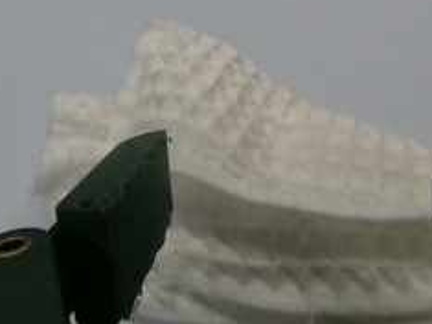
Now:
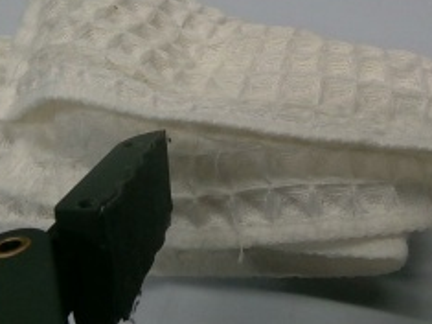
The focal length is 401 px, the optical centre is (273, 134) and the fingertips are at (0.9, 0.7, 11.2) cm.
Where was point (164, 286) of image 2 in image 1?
out of view
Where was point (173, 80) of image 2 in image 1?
[260, 161]
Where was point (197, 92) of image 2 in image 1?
[279, 175]
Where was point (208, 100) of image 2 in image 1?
[289, 183]
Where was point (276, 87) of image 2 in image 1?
[344, 176]
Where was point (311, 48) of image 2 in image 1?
[371, 141]
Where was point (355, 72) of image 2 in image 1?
[409, 169]
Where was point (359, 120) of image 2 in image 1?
[415, 206]
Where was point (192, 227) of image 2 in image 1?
[269, 291]
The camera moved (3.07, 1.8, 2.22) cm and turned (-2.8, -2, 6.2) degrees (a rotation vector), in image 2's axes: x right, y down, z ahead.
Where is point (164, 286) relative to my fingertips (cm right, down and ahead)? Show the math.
Match in image 1: out of view, so can't triangulate
Estimated depth ≈ 12.4 cm
Right of the camera = (x - centre x) × depth / focal length = (164 - 273) × 12.4 / 401 = -3.4 cm
Down from the camera = (y - centre y) × depth / focal length = (286 - 134) × 12.4 / 401 = 4.7 cm
Offset = (right, down, depth) - fingertips = (-3.4, 4.7, 12.4) - (0.9, 0.7, 11.2) = (-4.3, 4.0, 1.2) cm
Would the fingertips close on that exact spot? no
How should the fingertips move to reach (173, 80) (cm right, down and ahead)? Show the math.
Match in image 1: (260, 161)
Lens distortion: small
Corrected for the turn = (260, 161) rotated by (2.8, 2, -6.2) degrees = (276, 142)
Parallax in x = 276 - 173 = 103 px
Pixels from centre = 276 - 273 = 3 px
Depth = (focal length × move right - pixels from centre × move ahead) / parallax = (401 × 3.07 - 3 × 2.22) / 103 = (1231.07 - 6.66) / 103 = 1224.41 / 103 = 11.9 cm
Right of the camera = (x - centre x) × depth / focal length = (173 - 273) × 11.9 / 401 = -3.0 cm
Down from the camera = (y - centre y) × depth / focal length = (80 - 134) × 11.9 / 401 = -1.6 cm
Offset = (right, down, depth) - fingertips = (-3.0, -1.6, 11.9) - (0.9, 0.7, 11.2) = (-3.9, -2.3, 0.7) cm
Would the fingertips close on that exact spot? no
